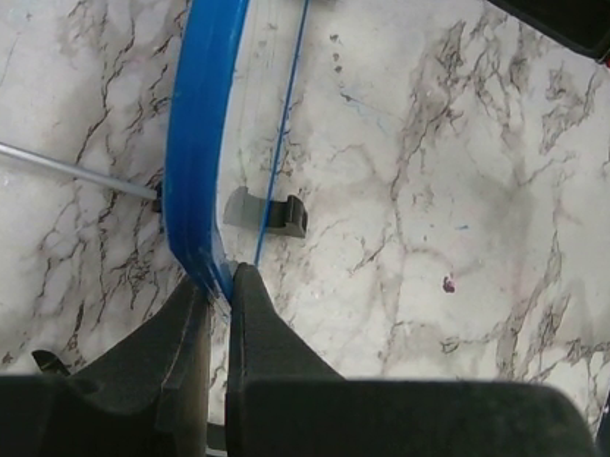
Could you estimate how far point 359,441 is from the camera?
0.103 ft

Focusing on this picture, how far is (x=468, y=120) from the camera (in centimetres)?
36.1

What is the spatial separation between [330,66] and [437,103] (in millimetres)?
74

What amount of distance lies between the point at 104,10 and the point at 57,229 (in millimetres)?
108

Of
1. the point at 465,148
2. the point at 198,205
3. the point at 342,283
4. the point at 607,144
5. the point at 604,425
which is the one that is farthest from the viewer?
the point at 607,144

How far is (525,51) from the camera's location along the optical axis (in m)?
0.39

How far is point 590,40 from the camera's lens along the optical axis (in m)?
0.24

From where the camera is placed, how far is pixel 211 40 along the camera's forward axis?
0.08 m

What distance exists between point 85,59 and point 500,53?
0.26 m

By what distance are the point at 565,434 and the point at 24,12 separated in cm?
27.8

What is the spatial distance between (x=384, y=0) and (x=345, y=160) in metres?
0.11

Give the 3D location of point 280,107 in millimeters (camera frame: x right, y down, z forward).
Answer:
(-13, -64, 301)

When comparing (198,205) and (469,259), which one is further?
(469,259)

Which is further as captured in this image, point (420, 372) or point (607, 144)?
point (607, 144)

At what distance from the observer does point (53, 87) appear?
248 mm

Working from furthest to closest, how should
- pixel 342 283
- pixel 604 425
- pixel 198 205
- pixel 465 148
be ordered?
pixel 604 425 > pixel 465 148 > pixel 342 283 > pixel 198 205

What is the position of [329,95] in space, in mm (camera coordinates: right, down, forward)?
(13, -73, 316)

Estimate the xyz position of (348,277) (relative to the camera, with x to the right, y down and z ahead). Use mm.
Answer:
(22, 25, 306)

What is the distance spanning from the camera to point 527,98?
38.8cm

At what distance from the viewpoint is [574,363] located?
37.3 cm

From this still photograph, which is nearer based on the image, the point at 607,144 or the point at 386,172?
the point at 386,172

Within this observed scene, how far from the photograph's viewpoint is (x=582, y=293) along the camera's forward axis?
38.6 centimetres

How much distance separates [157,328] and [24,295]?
16.3 cm
